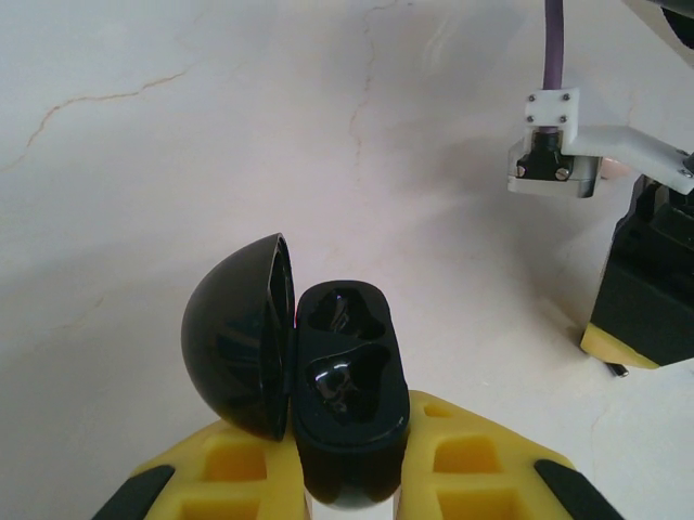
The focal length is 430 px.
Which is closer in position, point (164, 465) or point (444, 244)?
point (164, 465)

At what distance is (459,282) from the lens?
0.774ft

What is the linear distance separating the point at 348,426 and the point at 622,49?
0.604 m

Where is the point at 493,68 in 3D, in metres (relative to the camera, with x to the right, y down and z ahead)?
(0.127, -0.164, 0.368)

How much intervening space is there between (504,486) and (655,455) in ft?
0.763

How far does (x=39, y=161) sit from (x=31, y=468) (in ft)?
0.413

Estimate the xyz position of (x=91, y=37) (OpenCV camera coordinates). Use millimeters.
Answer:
(-140, -121, 231)

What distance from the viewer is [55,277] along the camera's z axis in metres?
0.166

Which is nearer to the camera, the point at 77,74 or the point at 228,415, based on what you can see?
the point at 228,415

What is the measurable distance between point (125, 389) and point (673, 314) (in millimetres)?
226

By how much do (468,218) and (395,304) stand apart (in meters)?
0.086

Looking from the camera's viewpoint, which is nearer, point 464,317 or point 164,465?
point 164,465

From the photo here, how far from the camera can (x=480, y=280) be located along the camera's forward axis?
0.242 meters

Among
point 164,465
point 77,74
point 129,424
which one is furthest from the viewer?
point 77,74

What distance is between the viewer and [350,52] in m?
0.306

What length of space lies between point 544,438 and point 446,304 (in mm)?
79

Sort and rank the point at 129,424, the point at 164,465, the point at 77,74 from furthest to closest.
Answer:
the point at 77,74
the point at 129,424
the point at 164,465

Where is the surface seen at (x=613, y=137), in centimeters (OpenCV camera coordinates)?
(11.5, -5.2, 18.3)

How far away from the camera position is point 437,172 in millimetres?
274

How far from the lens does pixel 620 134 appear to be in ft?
0.601

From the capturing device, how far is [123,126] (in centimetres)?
21.0

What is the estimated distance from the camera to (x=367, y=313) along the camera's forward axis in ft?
0.303

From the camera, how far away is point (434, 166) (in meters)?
0.276
